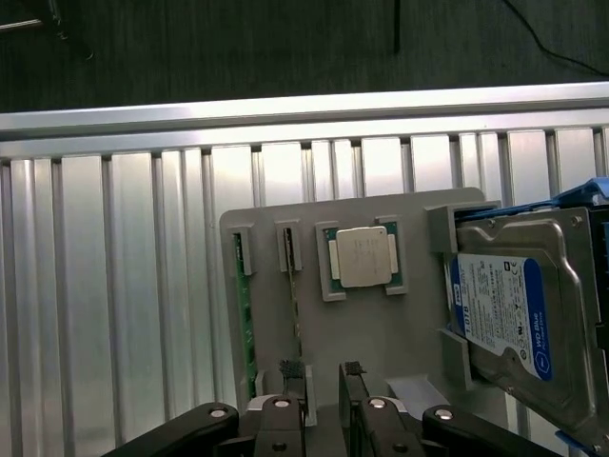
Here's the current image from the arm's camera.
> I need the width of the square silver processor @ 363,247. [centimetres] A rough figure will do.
~4 centimetres
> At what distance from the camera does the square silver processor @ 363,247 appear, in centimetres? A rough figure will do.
~28 centimetres
